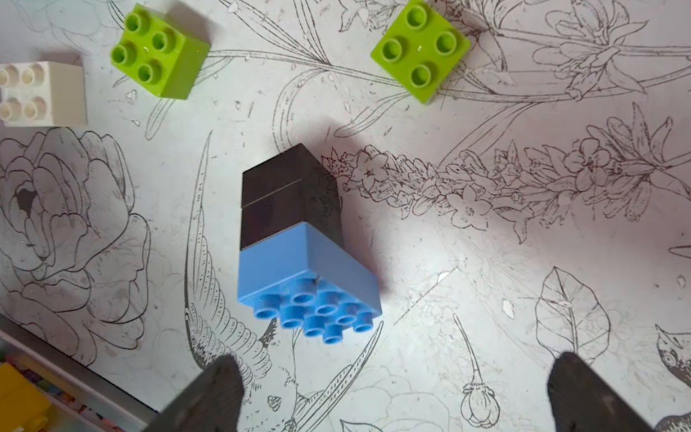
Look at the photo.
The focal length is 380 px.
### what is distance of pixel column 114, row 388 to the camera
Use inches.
The camera is 10.3 in from pixel column 114, row 388.

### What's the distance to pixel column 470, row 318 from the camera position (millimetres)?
It's roughly 188 mm from the lens.

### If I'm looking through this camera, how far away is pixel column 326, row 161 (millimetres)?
It's 194 mm away.

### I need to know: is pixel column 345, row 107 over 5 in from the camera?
yep

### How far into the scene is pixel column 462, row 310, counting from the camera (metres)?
Roughly 0.188 m.

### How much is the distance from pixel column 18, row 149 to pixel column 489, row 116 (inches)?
Best guess: 10.7 in.

